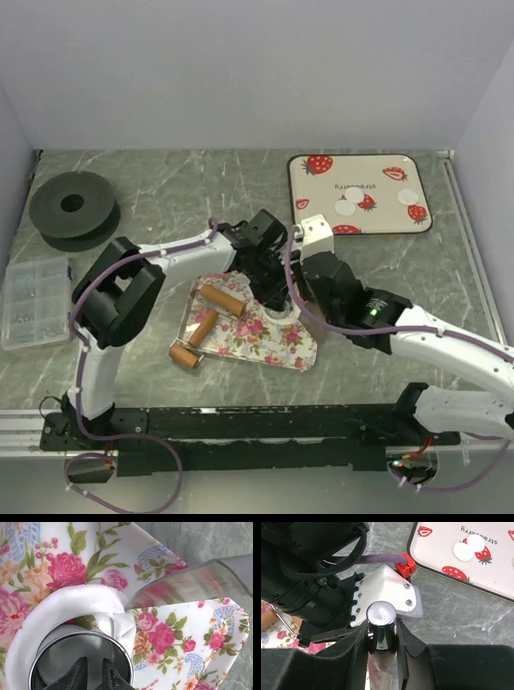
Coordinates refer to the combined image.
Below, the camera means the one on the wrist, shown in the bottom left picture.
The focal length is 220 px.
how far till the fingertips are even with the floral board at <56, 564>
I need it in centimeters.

Roughly 4.4 centimeters.

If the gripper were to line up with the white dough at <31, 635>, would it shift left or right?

Left.

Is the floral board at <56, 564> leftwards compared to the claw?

Yes.

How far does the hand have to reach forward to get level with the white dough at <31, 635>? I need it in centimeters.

Roughly 1.0 centimeters.

